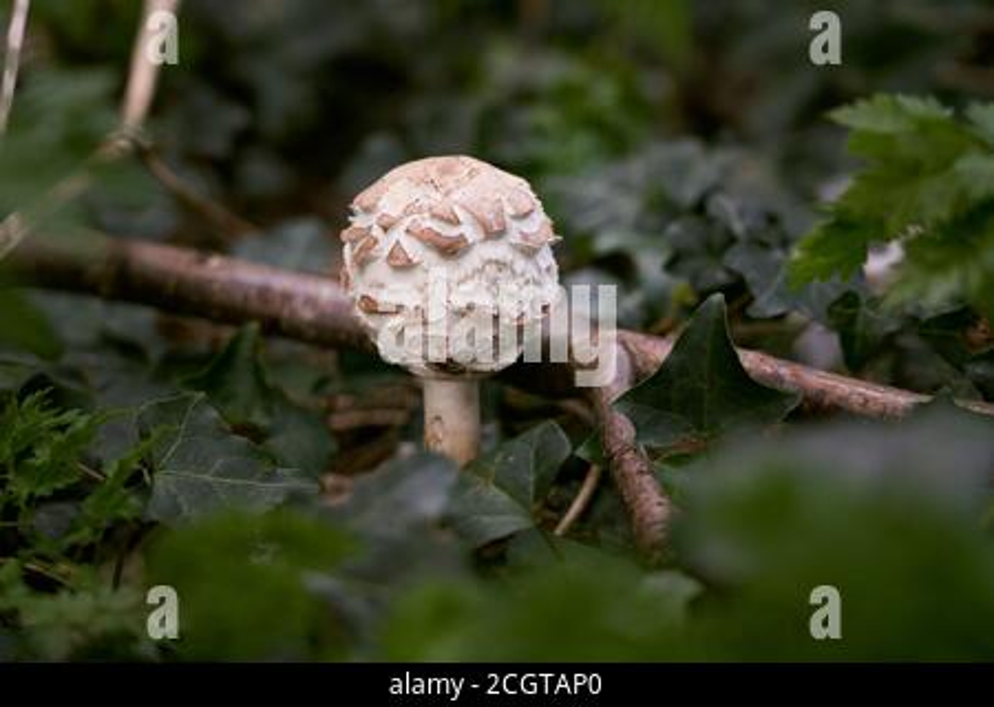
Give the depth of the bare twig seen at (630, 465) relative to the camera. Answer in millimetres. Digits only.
473

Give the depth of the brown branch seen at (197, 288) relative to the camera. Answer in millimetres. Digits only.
590

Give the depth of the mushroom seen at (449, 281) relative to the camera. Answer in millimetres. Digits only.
472

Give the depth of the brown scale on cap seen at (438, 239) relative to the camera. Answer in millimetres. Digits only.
466

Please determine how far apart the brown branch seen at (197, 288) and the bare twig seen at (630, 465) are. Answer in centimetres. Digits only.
18.5

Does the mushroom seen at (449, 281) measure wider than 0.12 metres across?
No

